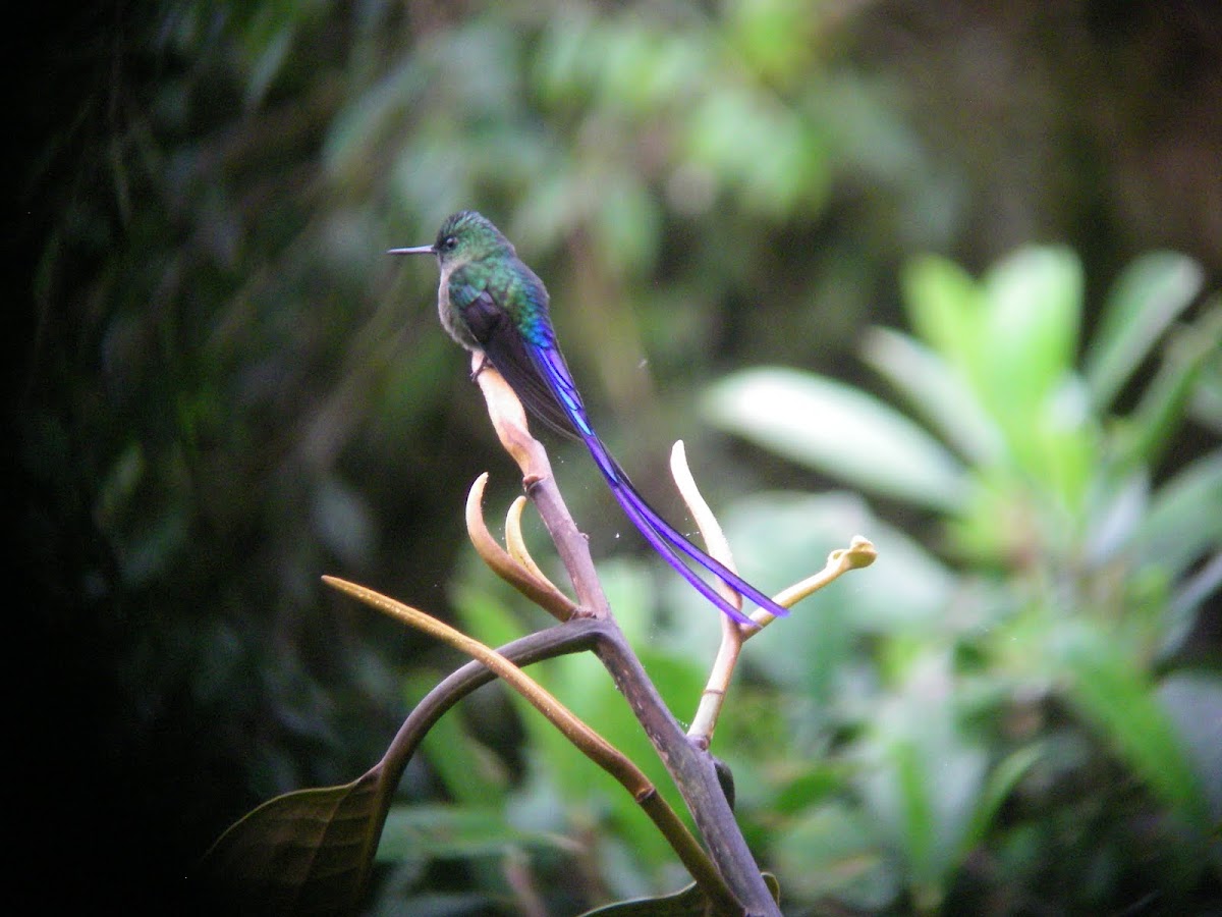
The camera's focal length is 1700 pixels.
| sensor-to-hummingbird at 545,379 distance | 21.9 inches |
